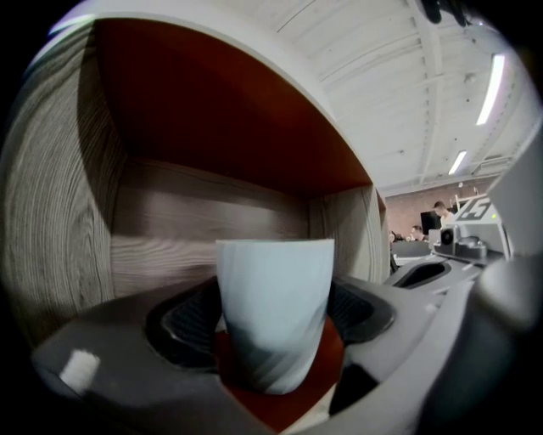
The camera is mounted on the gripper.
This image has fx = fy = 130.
Prompt: need distance point (314, 185) to point (316, 313)
A) 7 inches
B) 14 inches
Response: A

Prompt: The cup at pixel (271, 290) or point (310, 183), farther from camera?
A) point (310, 183)
B) the cup at pixel (271, 290)
Response: A

Prompt: Between point (366, 268) and point (240, 132), which is nearer the lens?
A) point (366, 268)
B) point (240, 132)
Response: B

